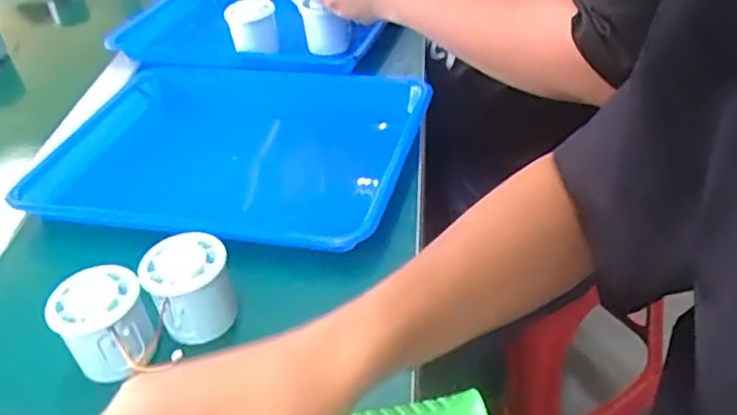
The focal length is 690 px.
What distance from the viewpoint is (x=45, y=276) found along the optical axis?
59.1cm

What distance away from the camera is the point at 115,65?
86.7cm

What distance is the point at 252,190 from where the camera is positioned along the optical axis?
829 mm

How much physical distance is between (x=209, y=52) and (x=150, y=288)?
710 mm

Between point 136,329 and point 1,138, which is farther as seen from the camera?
point 1,138

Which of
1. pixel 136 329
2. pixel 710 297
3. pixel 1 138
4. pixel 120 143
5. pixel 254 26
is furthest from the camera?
pixel 1 138

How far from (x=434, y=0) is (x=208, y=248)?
0.301 metres

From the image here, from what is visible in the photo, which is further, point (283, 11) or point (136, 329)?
point (283, 11)

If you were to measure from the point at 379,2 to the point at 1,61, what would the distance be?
58.4cm

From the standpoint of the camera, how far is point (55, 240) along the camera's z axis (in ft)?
1.964

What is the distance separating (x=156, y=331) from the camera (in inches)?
17.87

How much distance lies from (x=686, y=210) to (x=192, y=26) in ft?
2.846

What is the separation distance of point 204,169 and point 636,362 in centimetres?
118.7

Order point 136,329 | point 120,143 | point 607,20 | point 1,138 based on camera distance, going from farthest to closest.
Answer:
1. point 1,138
2. point 120,143
3. point 607,20
4. point 136,329

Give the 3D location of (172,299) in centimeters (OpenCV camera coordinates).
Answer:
(-12.8, 5.9, 44.9)

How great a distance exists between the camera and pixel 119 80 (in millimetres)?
891

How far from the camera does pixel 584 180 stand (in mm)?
375

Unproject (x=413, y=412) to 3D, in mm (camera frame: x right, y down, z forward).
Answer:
(25, 113, 379)

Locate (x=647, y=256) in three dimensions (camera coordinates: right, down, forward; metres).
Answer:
(0.140, 0.024, 0.341)

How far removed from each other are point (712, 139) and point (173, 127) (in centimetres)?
62.0

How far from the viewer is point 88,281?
1.478 ft

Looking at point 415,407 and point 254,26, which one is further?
point 254,26

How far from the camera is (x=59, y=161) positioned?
67.4 cm
